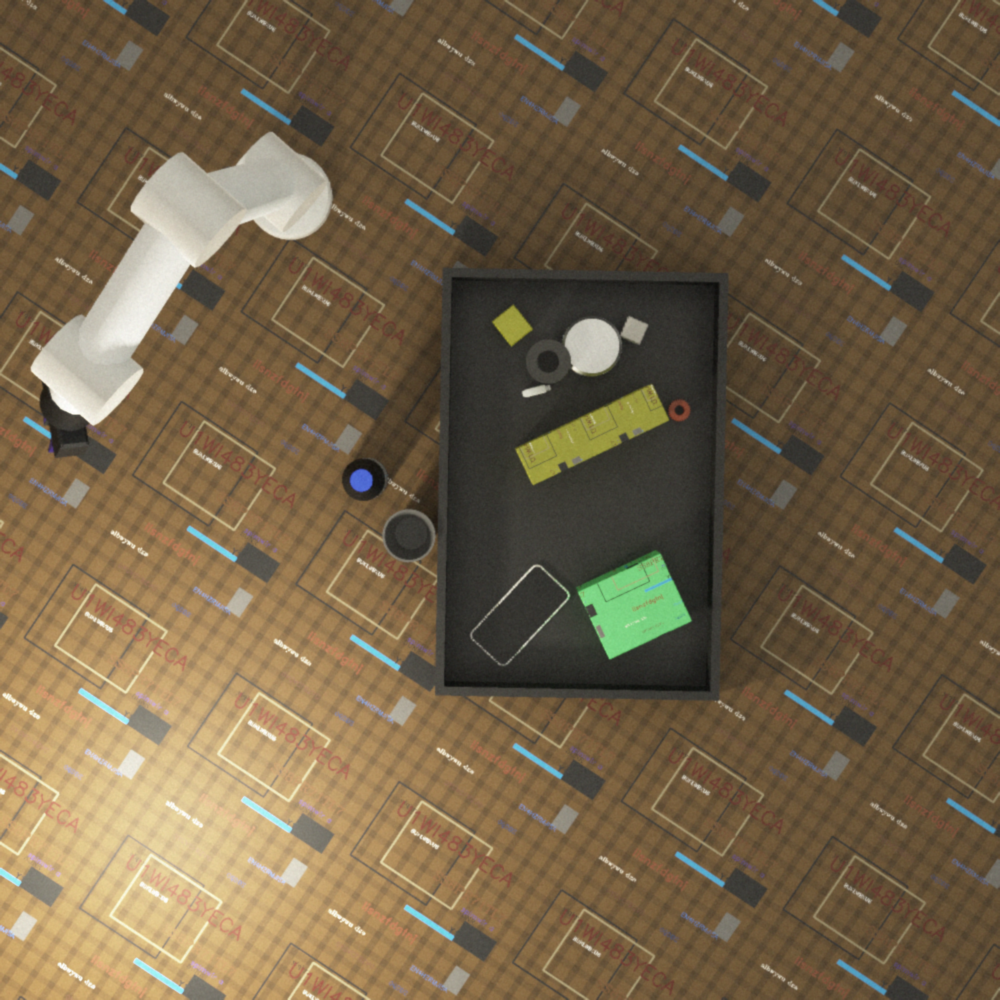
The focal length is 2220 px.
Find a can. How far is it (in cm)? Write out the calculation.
Pixel: (592, 345)
Edges: (583, 317), (602, 373)
Size in the image = √((602 − 583)² + (373 − 317)²) = 59 px
Physical size ≈ 8.3 cm
Depth = focal length × physical size ÷ size in the image = 2220 × 8.3 ÷ 59 = 312.3 cm
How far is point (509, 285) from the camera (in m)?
3.182
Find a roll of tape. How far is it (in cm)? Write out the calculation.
Pixel: (537, 370)
Edges: (532, 346), (563, 376)
Size in the image = √((563 − 532)² + (376 − 346)²) = 43 px
Physical size ≈ 6.1 cm
Depth = focal length × physical size ÷ size in the image = 2220 × 6.1 ÷ 43 = 314.9 cm
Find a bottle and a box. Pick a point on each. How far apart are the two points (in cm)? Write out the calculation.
Bottle: at (365, 479), depth ≈ 304.6 cm
Box: at (592, 434), depth ≈ 302.3 cm
Difference across the image ≈ 31.6 cm
Depth difference = 304.6 − 302.3 = 2.3 cm
Straight-line distance = √(difference across the image² + depth difference²) = √(31.6² + 2.3²) = 31.7 cm
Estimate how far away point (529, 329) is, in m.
3.155
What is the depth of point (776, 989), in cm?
321.5
